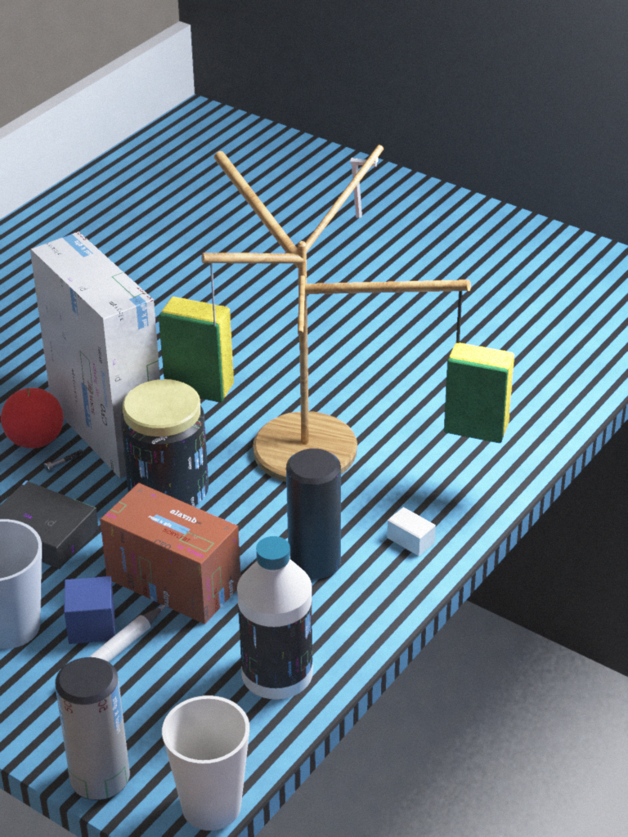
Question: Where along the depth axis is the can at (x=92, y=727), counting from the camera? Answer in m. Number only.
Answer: 1.45

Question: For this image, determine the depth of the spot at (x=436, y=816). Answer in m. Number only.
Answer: 2.42

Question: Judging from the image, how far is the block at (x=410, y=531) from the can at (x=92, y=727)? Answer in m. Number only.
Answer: 0.43

